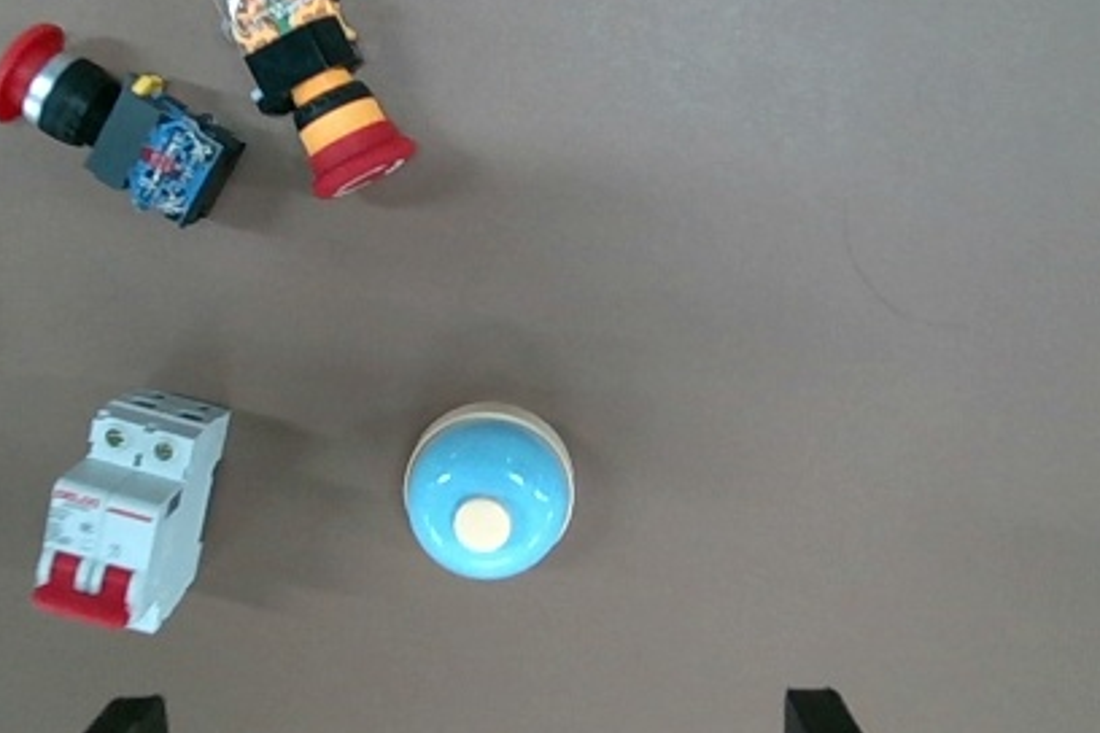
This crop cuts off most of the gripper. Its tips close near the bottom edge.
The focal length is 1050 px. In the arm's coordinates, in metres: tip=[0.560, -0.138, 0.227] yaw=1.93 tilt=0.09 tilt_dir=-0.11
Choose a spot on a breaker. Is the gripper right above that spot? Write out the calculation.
Breaker: at (128, 507)
Where the gripper would land: (537, 366)
Error right in the picture ≈ -0.131 m
Error up in the picture ≈ -0.032 m
Picture right, in the arm's axes = (cos(yaw), sin(yaw)) = (cos(1.93), sin(1.93)) = (-0.352, 0.936)
Picture up, in the arm's axes = (-sin(yaw), cos(yaw)) = (-0.936, -0.352)
Move = error right × picture right + error up × picture up = -0.131 × (-0.352, 0.936) + (-0.032) × (-0.936, -0.352) = (0.076, -0.111) m
New position = tip + move = (0.560, -0.138) + (0.076, -0.111) = (0.636, -0.249) m
Distance to move = √(0.076² + (-0.111)²) = 0.135 m
Lined up (within 0.02 m)? 0.135 ≥ 0.02, so no
